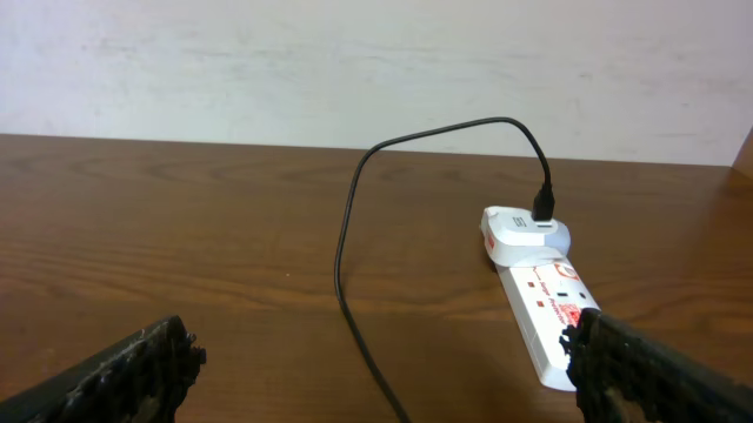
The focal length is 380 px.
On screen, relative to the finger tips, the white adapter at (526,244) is higher.
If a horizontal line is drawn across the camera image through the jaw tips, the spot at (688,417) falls below it.
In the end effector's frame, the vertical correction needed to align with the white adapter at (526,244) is 3.6 inches down.
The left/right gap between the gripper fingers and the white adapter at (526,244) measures 5.1 inches right.
